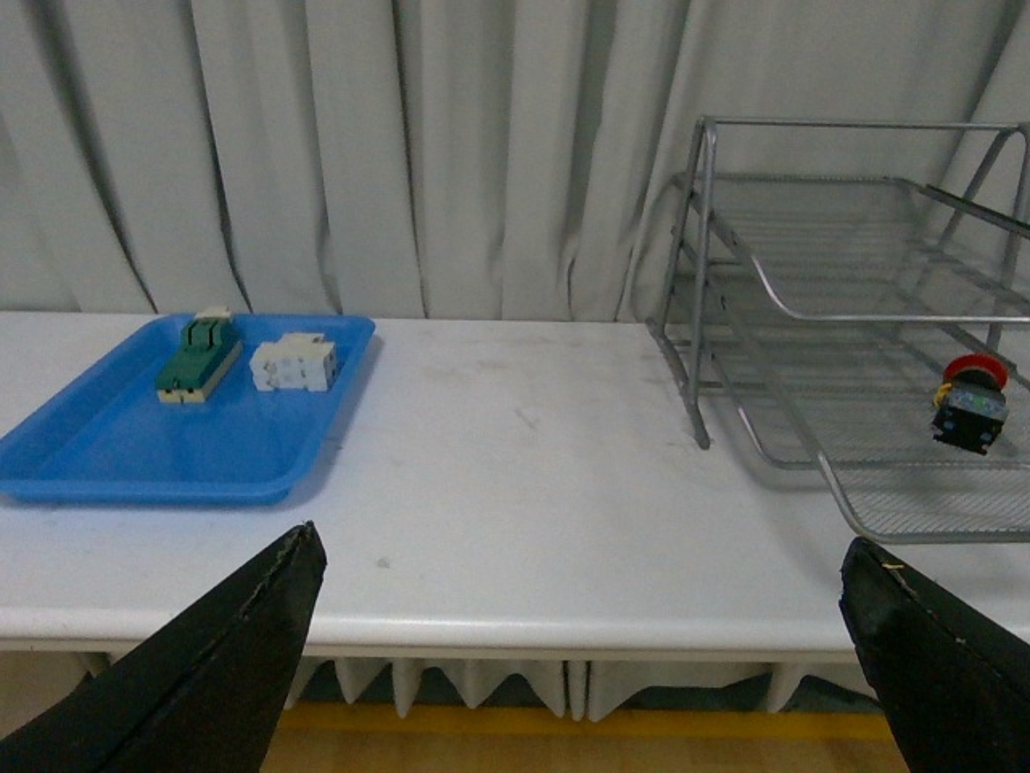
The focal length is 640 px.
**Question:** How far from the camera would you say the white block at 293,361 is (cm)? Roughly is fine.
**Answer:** 64 cm

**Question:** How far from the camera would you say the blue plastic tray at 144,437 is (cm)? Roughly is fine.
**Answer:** 59 cm

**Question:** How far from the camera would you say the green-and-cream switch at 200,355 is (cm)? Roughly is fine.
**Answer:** 66 cm

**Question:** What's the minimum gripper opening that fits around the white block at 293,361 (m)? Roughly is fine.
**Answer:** 0.08 m

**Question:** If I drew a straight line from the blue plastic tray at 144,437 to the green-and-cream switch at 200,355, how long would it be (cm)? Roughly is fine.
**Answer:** 11 cm

